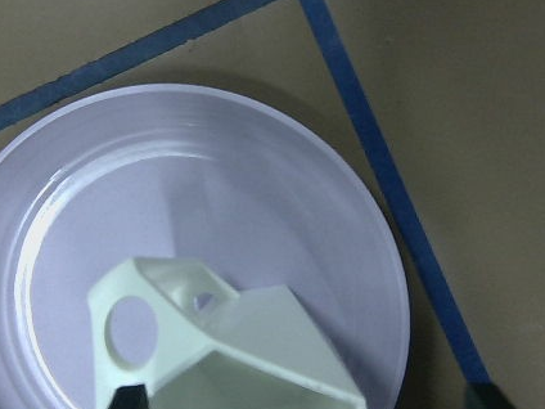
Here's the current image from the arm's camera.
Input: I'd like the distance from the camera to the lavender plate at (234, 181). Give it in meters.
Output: The depth is 0.262 meters.
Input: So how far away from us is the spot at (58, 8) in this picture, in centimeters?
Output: Somewhere near 25.8 centimeters.
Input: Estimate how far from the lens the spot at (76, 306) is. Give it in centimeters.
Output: Around 27.5 centimeters.
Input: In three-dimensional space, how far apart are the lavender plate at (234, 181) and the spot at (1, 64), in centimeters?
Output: I'd say 11.7 centimeters.
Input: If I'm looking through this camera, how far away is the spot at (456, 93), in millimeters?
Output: It's about 257 millimeters away.
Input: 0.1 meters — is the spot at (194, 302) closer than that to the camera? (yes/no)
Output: no
